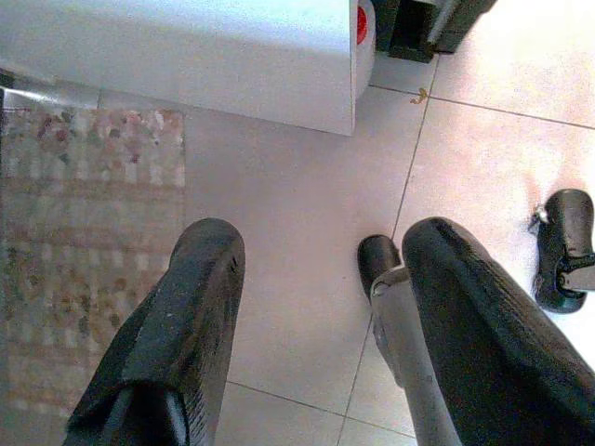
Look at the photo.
> depth from camera for point <229, 150>
Say it as you would aloud.
sixty-five centimetres
> What depth does the camera see point <373, 154> at? Say it as you would aloud.
sixty-one centimetres
> Guess how far point <543, 328> is from the lens. Say it as you would aloud.
six centimetres
